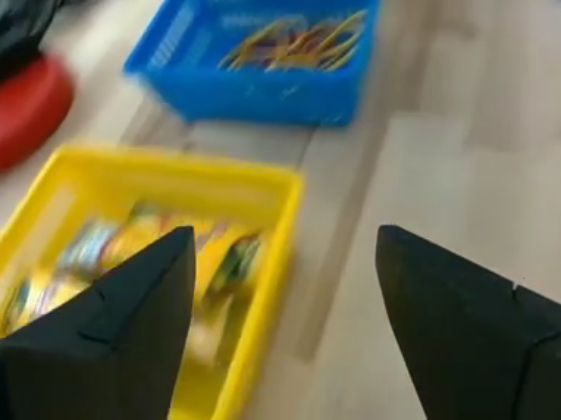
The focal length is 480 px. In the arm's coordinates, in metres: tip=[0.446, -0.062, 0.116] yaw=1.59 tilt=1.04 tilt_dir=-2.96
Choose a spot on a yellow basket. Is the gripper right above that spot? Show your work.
Yellow basket: at (91, 182)
Where the gripper would land: (351, 383)
Offset right in the picture: about -0.137 m
Offset up in the picture: about 0.115 m
Picture right, in the arm's axes = (cos(yaw), sin(yaw)) = (cos(1.59), sin(1.59)) = (-0.019, 1.000)
Picture up, in the arm's axes = (-sin(yaw), cos(yaw)) = (-1.000, -0.019)
Move = offset right * picture right + offset up * picture up = -0.137 * (-0.019, 1.000) + 0.115 * (-1.000, -0.019) = (-0.112, -0.139) m
Goal = tip + move = (0.446, -0.062) + (-0.112, -0.139) = (0.334, -0.201) m
Distance to move = sqrt((-0.112)^2 + (-0.139)^2) = 0.179 m
Lined up (within 0.02 m)? 0.179 >= 0.02, so no
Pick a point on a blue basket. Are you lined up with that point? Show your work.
Blue basket: at (226, 0)
Where the gripper would land: (351, 383)
Offset right in the picture: about -0.055 m
Offset up in the picture: about 0.267 m
Picture right, in the arm's axes = (cos(yaw), sin(yaw)) = (cos(1.59), sin(1.59)) = (-0.019, 1.000)
Picture up, in the arm's axes = (-sin(yaw), cos(yaw)) = (-1.000, -0.019)
Move = offset right * picture right + offset up * picture up = -0.055 * (-0.019, 1.000) + 0.267 * (-1.000, -0.019) = (-0.266, -0.060) m
Goal = tip + move = (0.446, -0.062) + (-0.266, -0.060) = (0.180, -0.122) m
Distance to move = sqrt((-0.266)^2 + (-0.060)^2) = 0.273 m
Lined up (within 0.02 m)? 0.273 >= 0.02, so no
